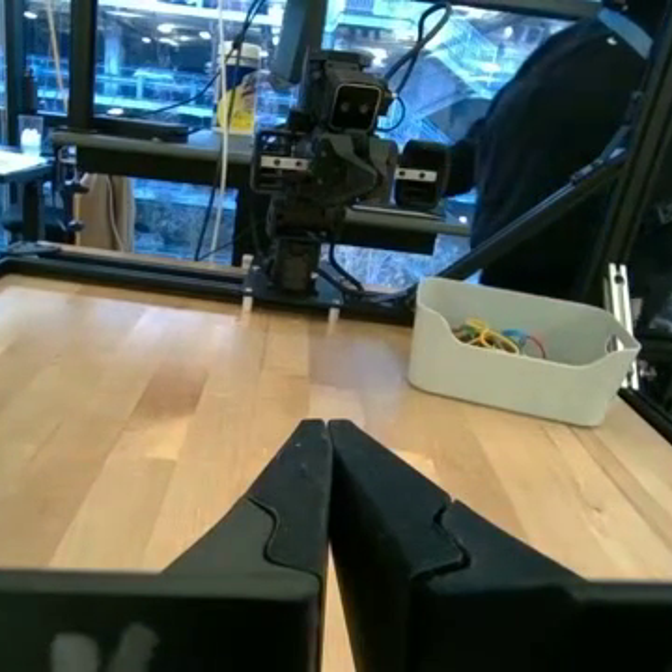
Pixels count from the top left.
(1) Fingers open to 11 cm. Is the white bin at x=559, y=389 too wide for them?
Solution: Yep.
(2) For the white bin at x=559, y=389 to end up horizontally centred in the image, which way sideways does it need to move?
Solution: Left.
